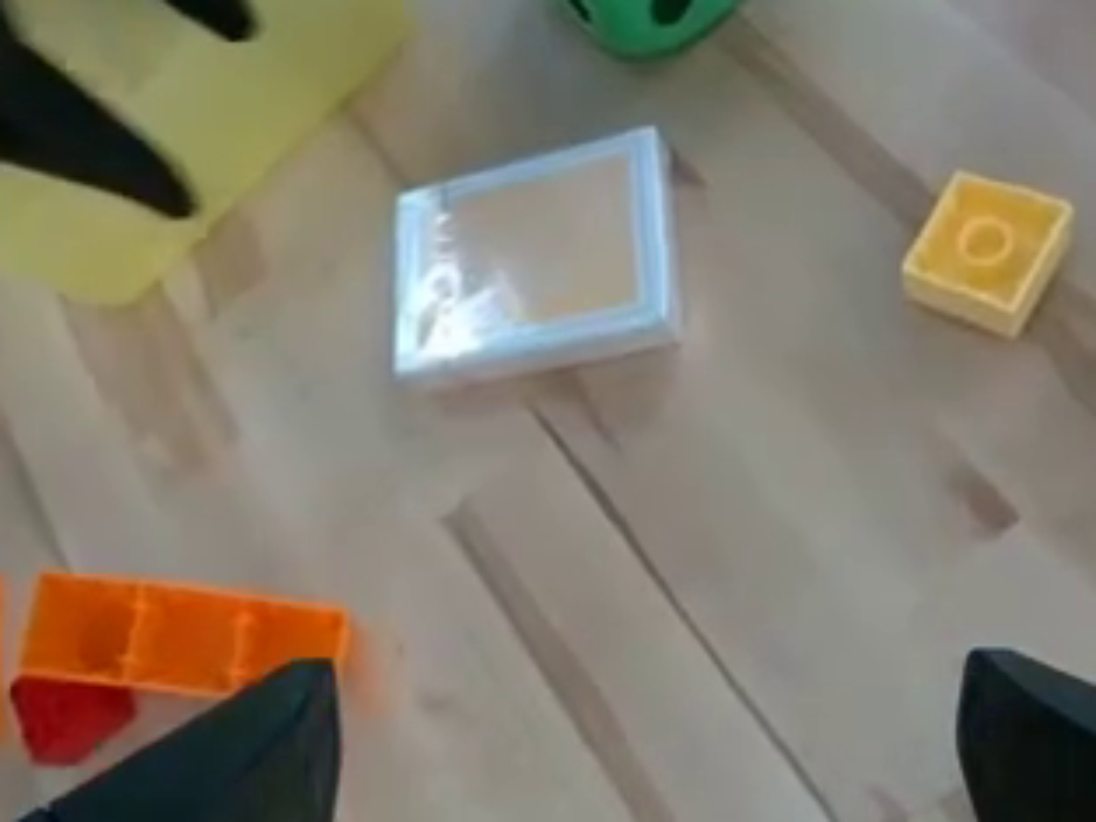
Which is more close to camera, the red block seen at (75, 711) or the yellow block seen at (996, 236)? The yellow block
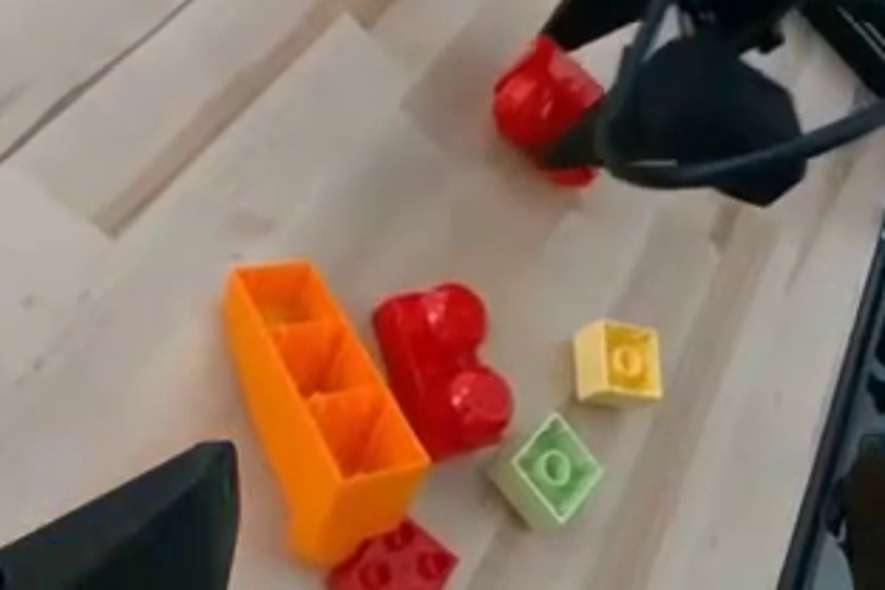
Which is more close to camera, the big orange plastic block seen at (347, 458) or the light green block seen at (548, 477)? The big orange plastic block
